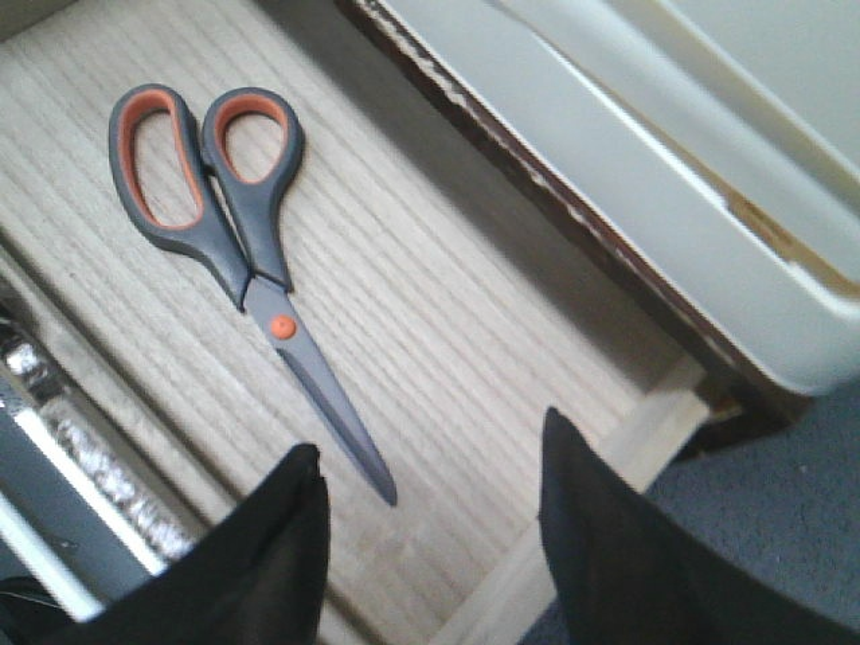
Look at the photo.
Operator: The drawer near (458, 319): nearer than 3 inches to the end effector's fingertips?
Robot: nope
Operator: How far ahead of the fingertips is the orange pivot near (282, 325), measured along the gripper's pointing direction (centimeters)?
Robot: 13.6
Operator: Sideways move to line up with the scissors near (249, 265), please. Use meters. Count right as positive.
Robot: -0.074
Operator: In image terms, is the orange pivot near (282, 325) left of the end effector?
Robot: yep
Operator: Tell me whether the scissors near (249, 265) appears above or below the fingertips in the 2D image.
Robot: above
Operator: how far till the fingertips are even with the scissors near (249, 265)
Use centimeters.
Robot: 15.2
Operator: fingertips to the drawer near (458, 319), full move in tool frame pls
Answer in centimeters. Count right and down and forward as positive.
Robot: (0.9, 3.0, 15.6)
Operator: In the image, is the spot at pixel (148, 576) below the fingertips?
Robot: yep
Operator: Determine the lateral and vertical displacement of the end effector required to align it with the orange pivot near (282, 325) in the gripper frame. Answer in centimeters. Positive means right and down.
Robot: (-5.9, 2.5)
